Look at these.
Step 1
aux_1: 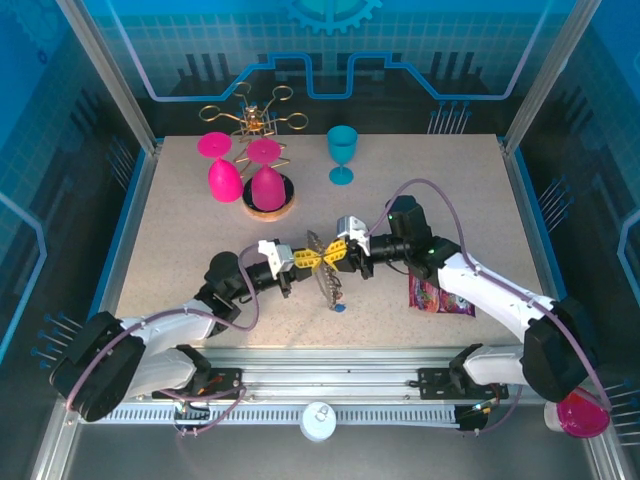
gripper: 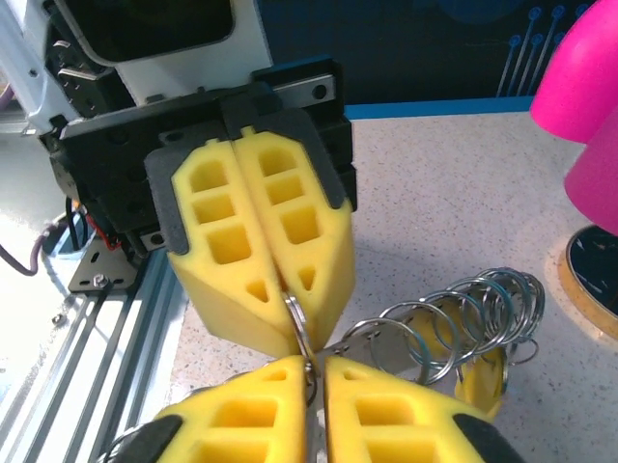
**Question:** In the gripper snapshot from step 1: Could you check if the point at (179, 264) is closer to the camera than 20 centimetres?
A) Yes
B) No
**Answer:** A

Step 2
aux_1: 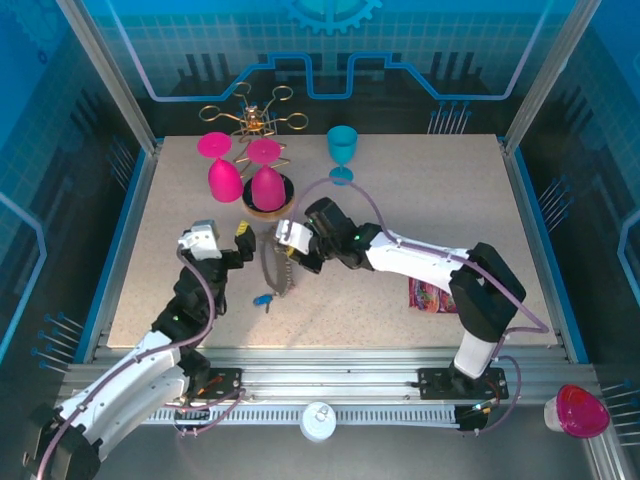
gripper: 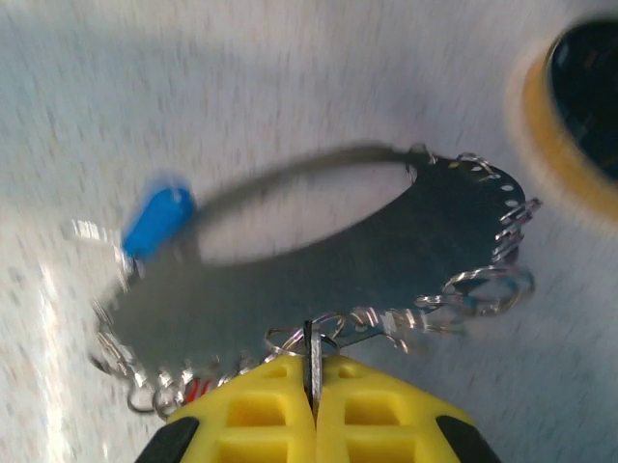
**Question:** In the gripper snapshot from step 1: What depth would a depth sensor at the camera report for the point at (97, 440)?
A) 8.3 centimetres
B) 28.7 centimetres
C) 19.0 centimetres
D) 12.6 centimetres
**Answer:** B

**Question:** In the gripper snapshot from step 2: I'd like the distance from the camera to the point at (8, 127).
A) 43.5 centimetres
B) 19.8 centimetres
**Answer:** B

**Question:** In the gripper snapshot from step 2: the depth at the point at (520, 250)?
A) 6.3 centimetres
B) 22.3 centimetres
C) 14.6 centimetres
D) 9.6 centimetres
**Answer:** B

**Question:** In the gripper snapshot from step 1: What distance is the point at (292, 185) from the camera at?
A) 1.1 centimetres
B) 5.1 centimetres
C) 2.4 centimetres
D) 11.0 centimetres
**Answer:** D

